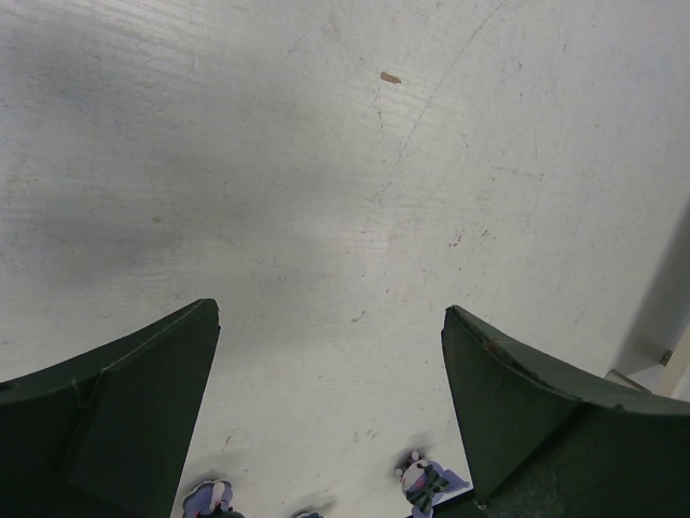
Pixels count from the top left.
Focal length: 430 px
1. Taking depth into account, what's the distance between the point at 256,167 and the point at 156,209?
4.5 cm
2. Determine whether the point at 141,396 is positioned farther from the camera than the point at 256,167. Write 1 for yes and 0 for no.
0
3. Can you measure the point at 85,245 to the point at 133,135?
4.6 cm
4. I want to know how far the point at 133,135 is from the camera.
15.6 cm
5. Looking at this photo, what's the depth of the point at 156,209?
17.0 cm
6. Which is further into the scene, the point at 267,405 or the point at 85,245?
the point at 267,405
7. Can you tell how far the point at 174,365 is from the camera?
11.2 cm
